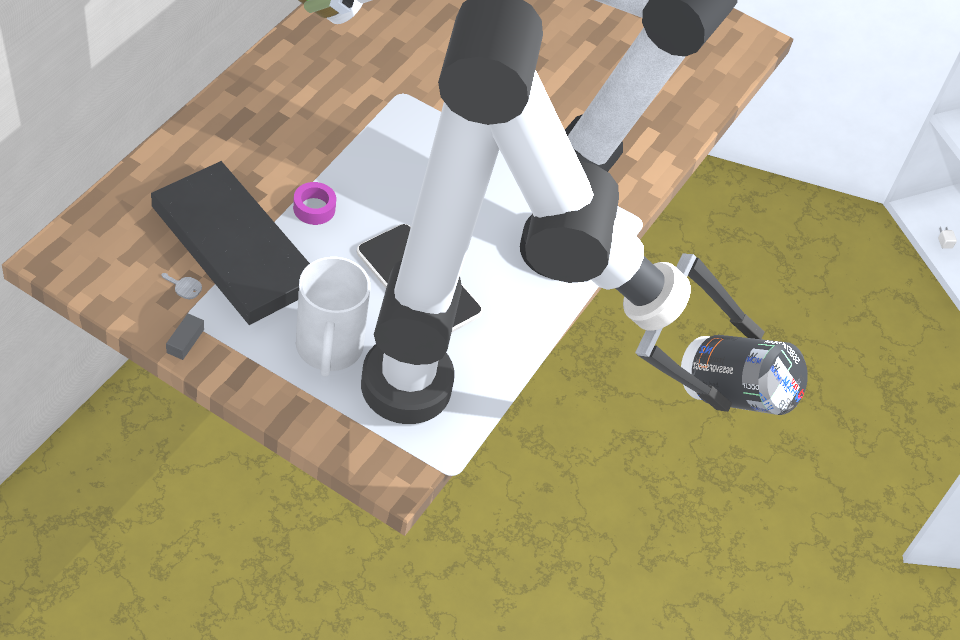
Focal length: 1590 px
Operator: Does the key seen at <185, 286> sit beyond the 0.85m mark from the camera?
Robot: Yes
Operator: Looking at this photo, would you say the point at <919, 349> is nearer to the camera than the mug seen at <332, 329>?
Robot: No
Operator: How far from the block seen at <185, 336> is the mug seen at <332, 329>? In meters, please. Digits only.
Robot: 0.17
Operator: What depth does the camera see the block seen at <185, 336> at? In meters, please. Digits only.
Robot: 1.69
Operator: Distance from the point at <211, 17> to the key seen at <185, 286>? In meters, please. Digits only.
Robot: 0.69
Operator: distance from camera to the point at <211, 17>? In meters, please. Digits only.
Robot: 2.31
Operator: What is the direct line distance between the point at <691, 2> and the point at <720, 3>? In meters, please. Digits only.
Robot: 0.04
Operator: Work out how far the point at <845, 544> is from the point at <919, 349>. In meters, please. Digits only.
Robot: 0.46
